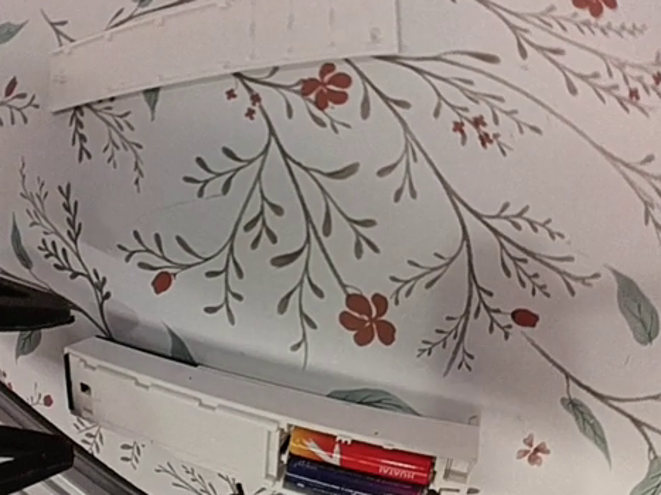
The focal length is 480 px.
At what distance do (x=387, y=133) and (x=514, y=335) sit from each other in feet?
0.234

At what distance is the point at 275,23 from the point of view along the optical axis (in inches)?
5.79

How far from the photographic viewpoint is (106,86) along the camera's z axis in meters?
0.171

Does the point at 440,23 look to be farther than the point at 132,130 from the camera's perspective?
No

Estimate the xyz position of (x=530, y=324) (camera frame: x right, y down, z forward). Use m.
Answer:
(0.059, 0.022, 0.134)

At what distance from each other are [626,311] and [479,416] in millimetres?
56

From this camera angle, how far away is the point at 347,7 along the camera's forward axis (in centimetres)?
14.0

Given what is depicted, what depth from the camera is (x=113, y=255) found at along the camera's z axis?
0.178 metres

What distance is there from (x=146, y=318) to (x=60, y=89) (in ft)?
0.351

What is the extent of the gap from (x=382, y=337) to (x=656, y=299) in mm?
86

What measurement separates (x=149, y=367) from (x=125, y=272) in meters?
0.041

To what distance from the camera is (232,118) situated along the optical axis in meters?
0.156

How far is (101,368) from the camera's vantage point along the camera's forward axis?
0.512 feet

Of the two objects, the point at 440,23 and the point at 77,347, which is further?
the point at 77,347

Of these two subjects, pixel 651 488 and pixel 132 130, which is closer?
pixel 651 488

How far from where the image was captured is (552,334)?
132 mm

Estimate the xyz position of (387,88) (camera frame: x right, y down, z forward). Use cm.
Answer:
(1.7, -4.8, 14.0)

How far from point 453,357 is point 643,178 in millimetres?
79

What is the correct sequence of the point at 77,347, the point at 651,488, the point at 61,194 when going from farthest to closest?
the point at 61,194 → the point at 77,347 → the point at 651,488

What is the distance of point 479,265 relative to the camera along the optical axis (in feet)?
0.449

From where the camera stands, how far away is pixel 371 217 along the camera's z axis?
145mm

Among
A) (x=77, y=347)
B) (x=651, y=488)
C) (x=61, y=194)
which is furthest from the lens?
(x=61, y=194)

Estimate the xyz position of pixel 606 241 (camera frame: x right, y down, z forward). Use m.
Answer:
(0.080, -0.002, 0.124)
